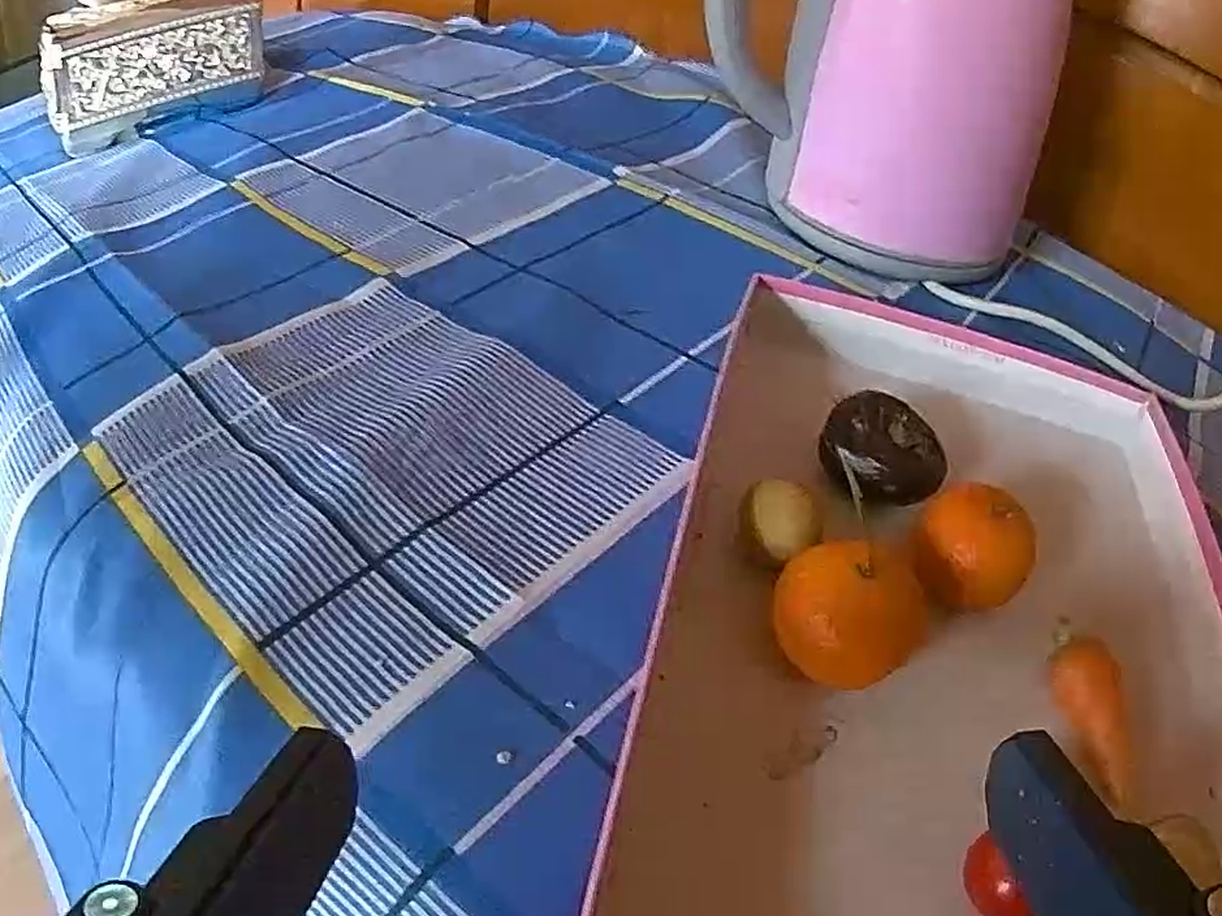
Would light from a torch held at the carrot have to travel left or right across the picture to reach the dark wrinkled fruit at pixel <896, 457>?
left

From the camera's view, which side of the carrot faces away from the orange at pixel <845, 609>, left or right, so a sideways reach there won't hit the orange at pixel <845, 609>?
right

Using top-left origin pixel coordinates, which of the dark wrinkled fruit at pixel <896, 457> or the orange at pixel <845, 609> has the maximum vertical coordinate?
the orange

